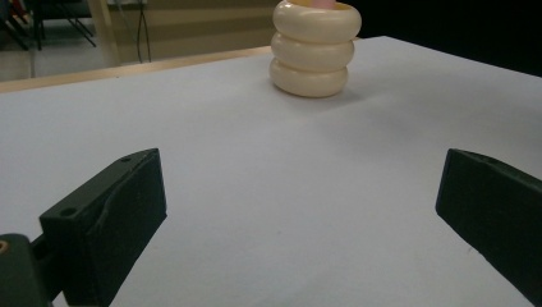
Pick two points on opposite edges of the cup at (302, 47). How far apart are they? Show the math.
Real size: about 9.7 cm
Opposite edges: (271, 46), (353, 50)
Apparent size = sqrt((353 - 271)^2 + (50 - 46)^2) = 82 px
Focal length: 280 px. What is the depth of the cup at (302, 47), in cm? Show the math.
Distance = focal length * real size / apparent size = 280 * 9.7 / 82 = 33.1 cm
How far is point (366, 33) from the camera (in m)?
0.87
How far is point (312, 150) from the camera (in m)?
0.25
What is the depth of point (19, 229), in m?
0.16
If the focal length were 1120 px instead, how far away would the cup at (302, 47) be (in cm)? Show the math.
Distance = focal length * real size / apparent size = 1120 * 9.7 / 82 = 132.5 cm
